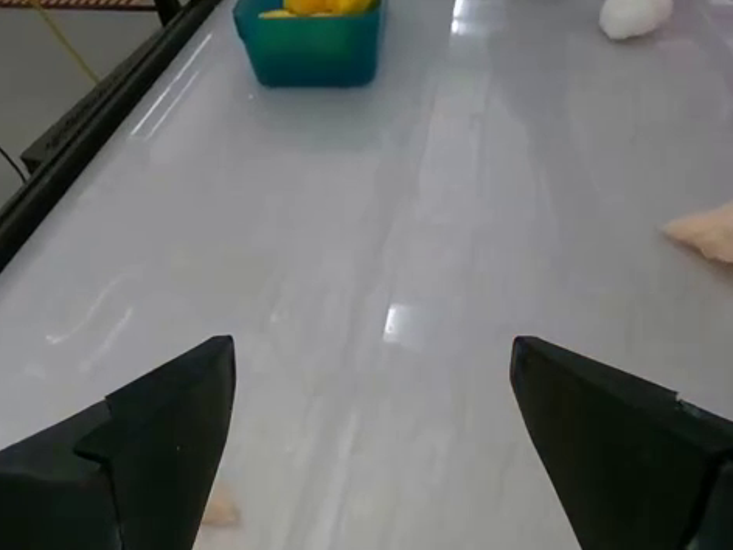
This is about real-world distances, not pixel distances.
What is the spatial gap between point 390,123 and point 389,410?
0.25 metres

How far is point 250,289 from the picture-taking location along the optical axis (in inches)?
12.71

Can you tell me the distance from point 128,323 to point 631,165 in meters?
0.37

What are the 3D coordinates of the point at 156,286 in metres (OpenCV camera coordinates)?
(-0.142, 0.008, 0.328)

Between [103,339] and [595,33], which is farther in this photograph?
[595,33]

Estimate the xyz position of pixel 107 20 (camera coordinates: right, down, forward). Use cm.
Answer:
(-131.9, -129.5, 246.2)

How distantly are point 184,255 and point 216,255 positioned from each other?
0.02 metres

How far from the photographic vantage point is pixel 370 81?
1.522 ft

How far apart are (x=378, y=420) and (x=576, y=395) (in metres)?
0.19

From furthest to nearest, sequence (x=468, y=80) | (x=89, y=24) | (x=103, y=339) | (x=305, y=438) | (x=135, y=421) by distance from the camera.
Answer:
1. (x=89, y=24)
2. (x=468, y=80)
3. (x=103, y=339)
4. (x=305, y=438)
5. (x=135, y=421)

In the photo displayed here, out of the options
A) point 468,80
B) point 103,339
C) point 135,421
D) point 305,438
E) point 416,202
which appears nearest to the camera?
point 135,421

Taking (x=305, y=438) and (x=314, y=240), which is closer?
(x=305, y=438)

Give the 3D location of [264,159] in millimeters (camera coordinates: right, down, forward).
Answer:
(-83, -94, 404)

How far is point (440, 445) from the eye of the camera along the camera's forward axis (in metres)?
0.26

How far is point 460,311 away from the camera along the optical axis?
30.6 cm

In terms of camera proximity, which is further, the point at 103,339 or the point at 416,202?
the point at 416,202

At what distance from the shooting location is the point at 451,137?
408mm

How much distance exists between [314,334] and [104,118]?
0.983 ft

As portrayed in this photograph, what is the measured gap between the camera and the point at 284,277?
328mm

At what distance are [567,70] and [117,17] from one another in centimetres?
274.0

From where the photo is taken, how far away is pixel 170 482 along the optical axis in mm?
72

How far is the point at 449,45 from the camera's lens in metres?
0.50

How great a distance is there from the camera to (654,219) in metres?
0.34
